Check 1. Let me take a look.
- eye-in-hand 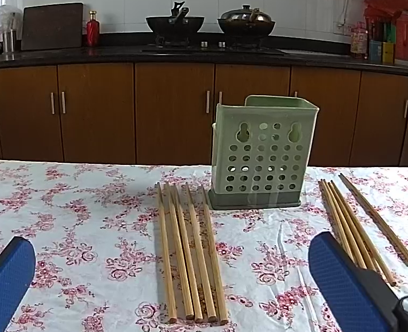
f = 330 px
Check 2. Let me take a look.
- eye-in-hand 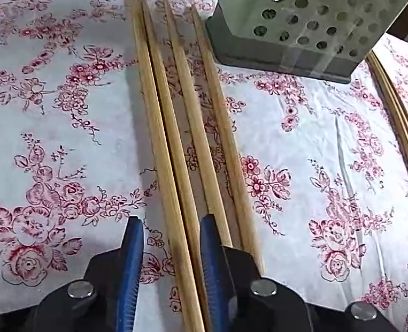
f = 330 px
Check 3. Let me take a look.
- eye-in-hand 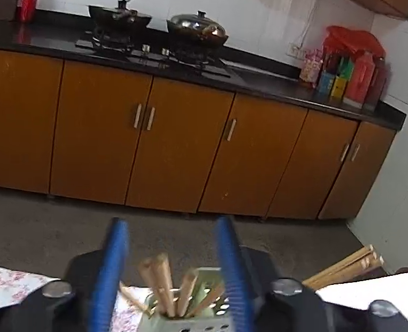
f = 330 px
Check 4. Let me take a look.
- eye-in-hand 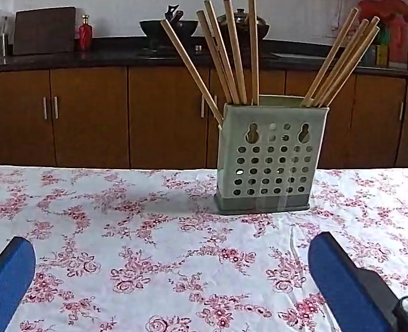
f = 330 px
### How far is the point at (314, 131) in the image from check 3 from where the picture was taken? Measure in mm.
~1670 mm

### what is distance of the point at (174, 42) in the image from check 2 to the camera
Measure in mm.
~210 mm

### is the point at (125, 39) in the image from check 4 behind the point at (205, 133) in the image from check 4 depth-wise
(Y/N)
Y

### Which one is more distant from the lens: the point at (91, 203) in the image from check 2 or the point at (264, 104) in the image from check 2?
the point at (264, 104) in the image from check 2

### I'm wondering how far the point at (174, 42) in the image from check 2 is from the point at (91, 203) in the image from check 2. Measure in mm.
~127 mm

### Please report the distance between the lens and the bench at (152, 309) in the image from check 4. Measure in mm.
~260 mm

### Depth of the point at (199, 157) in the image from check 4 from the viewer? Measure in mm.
~1636 mm

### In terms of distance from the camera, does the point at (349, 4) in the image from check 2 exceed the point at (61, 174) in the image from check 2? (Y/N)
Y

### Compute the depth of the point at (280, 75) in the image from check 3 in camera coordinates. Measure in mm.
~2077 mm

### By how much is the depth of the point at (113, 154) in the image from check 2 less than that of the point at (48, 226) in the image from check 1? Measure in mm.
216 mm

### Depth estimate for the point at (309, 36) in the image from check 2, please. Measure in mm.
~212 mm

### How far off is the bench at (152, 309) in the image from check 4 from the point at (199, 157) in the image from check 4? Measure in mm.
~1386 mm

